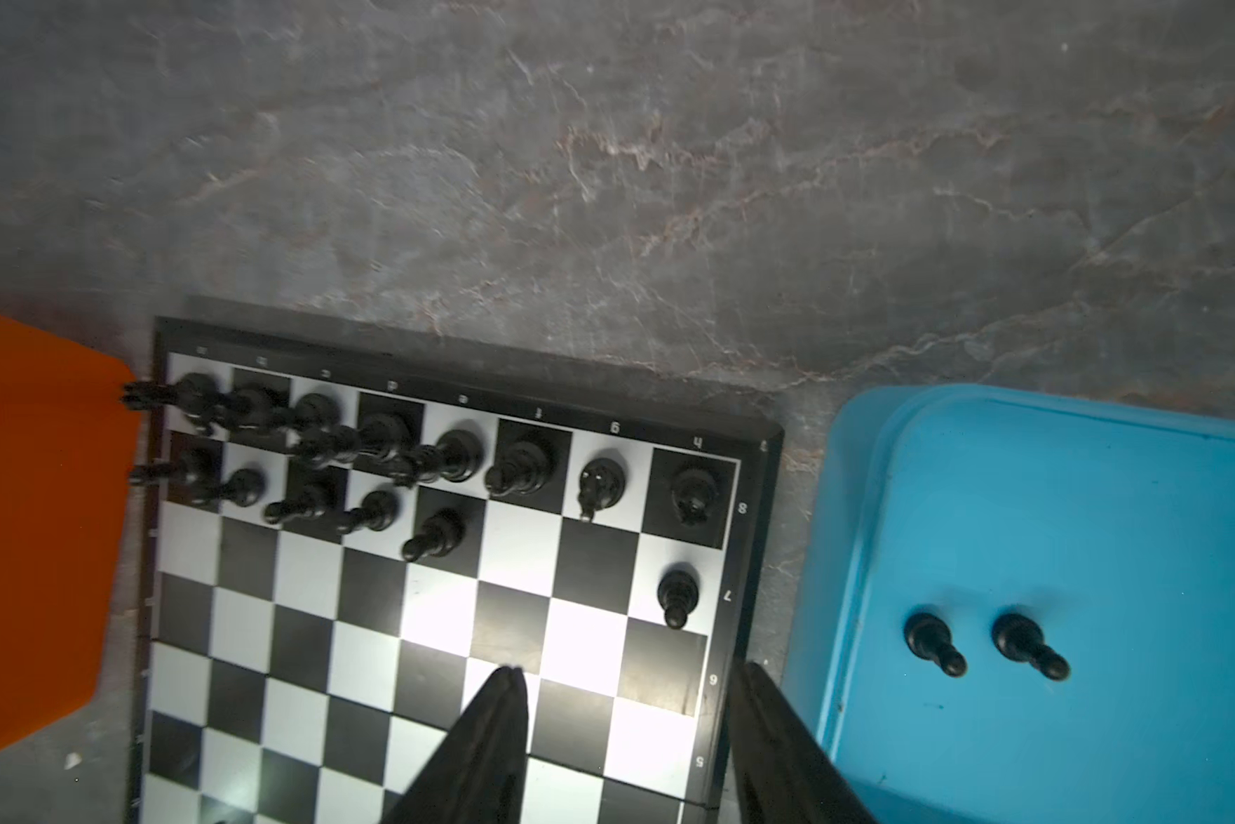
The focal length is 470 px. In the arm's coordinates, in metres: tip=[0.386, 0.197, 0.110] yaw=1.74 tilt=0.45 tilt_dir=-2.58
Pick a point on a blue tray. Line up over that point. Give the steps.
Blue tray: at (1132, 510)
Going straight down, the gripper lands at: (661, 547)
Gap right in the image ~ 0.165 m
Gap up in the image ~ 0.016 m
Image right, in the arm's axes = (cos(yaw), sin(yaw)) = (cos(1.74), sin(1.74)) = (-0.168, 0.986)
Image up, in the arm's axes = (-sin(yaw), cos(yaw)) = (-0.986, -0.168)
Move = gap right * image right + gap up * image up = 0.165 * (-0.168, 0.986) + 0.016 * (-0.986, -0.168) = (-0.043, 0.160) m
New position = tip + move = (0.386, 0.197) + (-0.043, 0.160) = (0.343, 0.357) m
Length of the move = sqrt((-0.043)**2 + 0.160**2) = 0.166 m
Lined up to begin with (within 0.02 m)? 0.166 >= 0.02, so no
